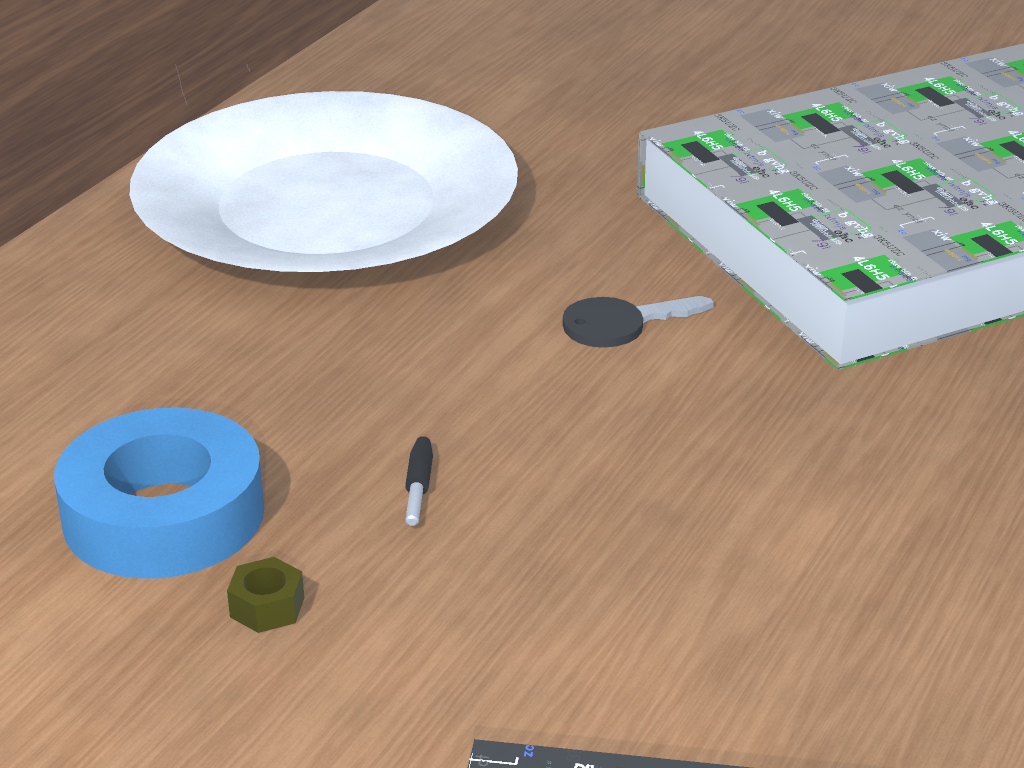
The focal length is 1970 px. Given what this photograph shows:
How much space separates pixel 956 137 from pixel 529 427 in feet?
0.74

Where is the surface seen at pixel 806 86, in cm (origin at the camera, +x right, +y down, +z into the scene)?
(12.8, -12.9, 85.4)

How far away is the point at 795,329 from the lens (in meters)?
0.69

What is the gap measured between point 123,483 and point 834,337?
242 mm

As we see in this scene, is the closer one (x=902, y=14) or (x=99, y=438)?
(x=99, y=438)

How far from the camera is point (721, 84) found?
2.810 feet

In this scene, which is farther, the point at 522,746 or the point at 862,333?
the point at 862,333

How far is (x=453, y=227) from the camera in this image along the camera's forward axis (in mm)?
725

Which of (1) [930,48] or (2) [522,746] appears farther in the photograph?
(1) [930,48]

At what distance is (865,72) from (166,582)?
0.43 m

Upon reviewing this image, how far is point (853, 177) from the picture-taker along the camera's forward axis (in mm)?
723

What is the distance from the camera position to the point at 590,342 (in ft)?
2.23

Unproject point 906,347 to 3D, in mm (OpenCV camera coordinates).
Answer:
(136, -13, 677)

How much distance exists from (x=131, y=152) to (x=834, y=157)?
0.49 metres

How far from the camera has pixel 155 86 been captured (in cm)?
109.5

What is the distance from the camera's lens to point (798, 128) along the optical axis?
75.7 centimetres

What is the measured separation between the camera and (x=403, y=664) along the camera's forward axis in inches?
21.46

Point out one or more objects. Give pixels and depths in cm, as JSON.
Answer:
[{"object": "key", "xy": [622, 318], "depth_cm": 68.9}]
